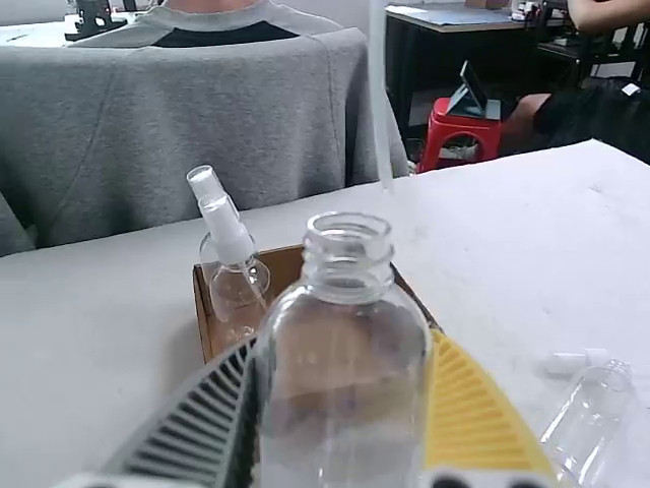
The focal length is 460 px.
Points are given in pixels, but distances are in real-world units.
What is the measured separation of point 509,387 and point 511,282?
0.439 feet

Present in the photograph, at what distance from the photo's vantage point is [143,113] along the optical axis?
19.41 inches

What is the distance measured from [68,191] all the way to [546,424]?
52.9cm

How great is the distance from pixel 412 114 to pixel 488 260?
1.813 metres

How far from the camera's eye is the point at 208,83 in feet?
1.635

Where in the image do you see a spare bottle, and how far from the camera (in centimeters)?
(598, 413), 32.9 centimeters

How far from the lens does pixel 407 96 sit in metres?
2.120

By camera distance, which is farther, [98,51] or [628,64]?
[628,64]

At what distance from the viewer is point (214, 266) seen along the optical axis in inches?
12.66

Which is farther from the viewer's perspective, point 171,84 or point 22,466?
point 171,84

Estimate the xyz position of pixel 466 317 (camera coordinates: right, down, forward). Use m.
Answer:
(0.127, 0.066, 0.416)

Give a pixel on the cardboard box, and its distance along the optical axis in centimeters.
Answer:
(207, 323), 38.6 centimeters

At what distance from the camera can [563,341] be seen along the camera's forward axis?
0.389 metres

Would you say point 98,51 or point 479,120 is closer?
point 98,51

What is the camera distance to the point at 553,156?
68.9 centimetres

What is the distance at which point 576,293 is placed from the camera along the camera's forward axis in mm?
438

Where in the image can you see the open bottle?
[344,345]

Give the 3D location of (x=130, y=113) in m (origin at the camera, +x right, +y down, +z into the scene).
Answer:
(-0.209, -0.140, 0.489)

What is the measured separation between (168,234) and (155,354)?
0.638 ft

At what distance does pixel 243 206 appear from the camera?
58.7cm
